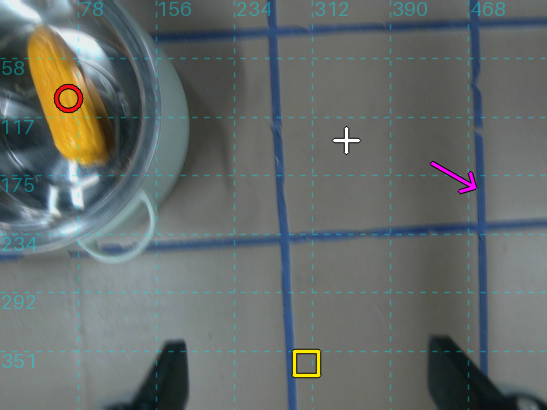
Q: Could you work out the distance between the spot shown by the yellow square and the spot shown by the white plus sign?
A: 10.6 in
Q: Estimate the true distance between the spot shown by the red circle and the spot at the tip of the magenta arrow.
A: 17.6 in
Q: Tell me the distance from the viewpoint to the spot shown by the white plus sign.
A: 18.0 in
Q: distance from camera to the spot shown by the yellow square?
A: 18.6 in
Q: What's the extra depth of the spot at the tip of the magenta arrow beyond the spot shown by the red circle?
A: 3.9 in
